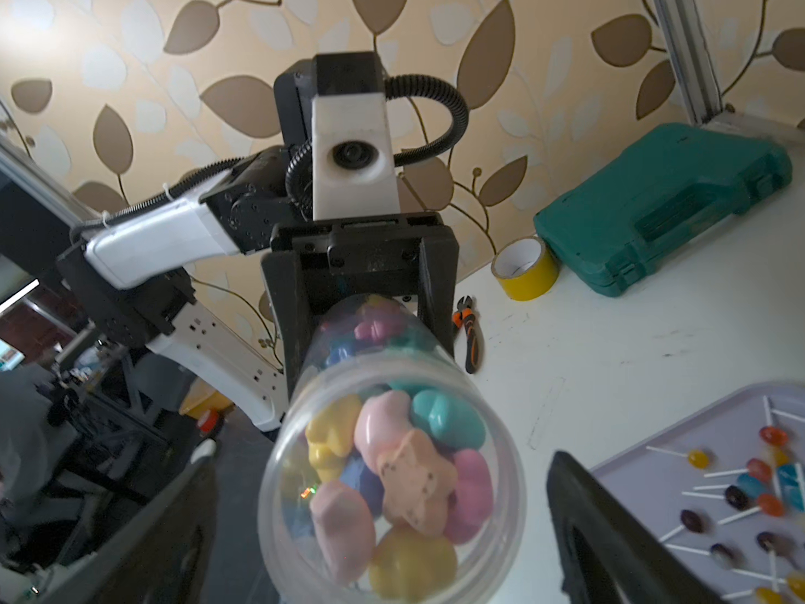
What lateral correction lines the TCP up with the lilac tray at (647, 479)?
My estimate is 245 millimeters right.
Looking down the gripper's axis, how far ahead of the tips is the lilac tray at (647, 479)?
It's 158 millimeters.
